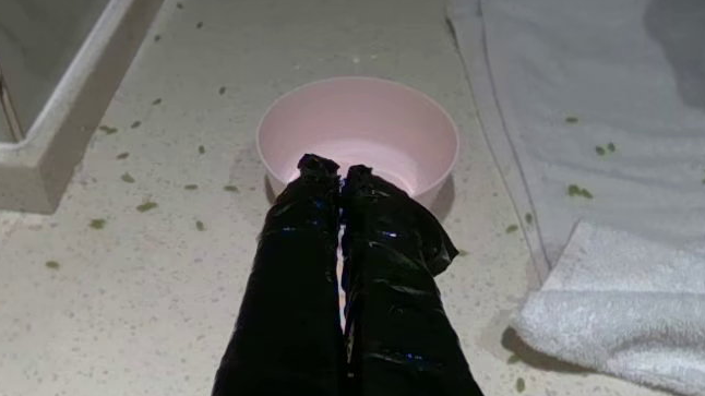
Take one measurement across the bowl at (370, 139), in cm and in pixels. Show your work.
Actual size ≈ 11.8 cm
Edge pixels: (259, 129), (457, 147)
Apparent size = √((457 − 259)² + (147 − 129)²) = 199 px
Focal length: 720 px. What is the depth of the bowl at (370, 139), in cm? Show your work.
Depth = focal length × actual size ÷ apparent size = 720 × 11.8 ÷ 199 = 42.7 cm
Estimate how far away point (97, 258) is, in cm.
41.5
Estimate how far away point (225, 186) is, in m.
0.455
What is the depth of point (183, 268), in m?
0.407
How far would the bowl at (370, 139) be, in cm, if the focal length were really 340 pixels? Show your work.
Depth = focal length × actual size ÷ apparent size = 340 × 11.8 ÷ 199 = 20.2 cm
